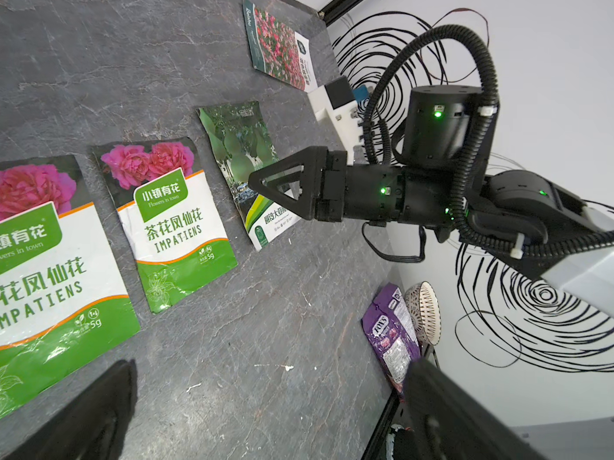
Prompt: How far do I need to slide sideways to line up with the red-pink flower-field packet located at <3, 251> (millimetres)? Use signs: + is right.
Response: -177

Prompt: Quick one: lateral offset from the jaws to the green-white packet located at <154, 175> (millimetres)? Use signs: + is right.
Response: -112

Prompt: What is the projected distance from the fingertips to the green-white packet located at <154, 175> along the approach direction (millimetres)?
Response: 204

Prompt: Along the approach axis, how far is the red-pink flower-field packet located at <3, 251> ahead of the jaws (millimetres)?
Response: 98

